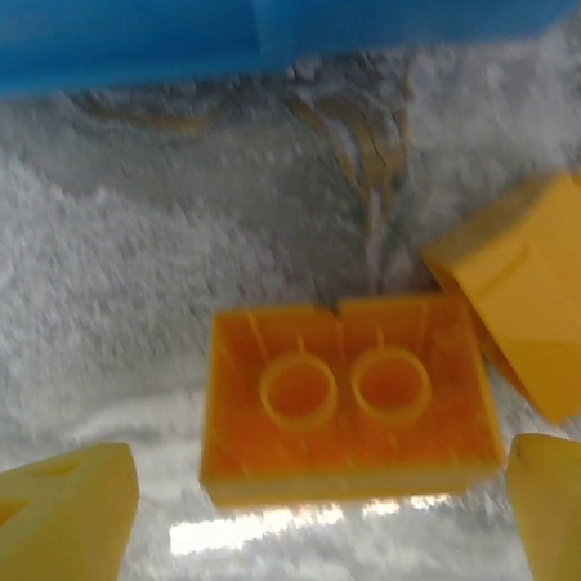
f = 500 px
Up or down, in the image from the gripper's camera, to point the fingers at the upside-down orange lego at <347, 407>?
Up.
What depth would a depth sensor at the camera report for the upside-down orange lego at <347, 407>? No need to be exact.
87 mm.
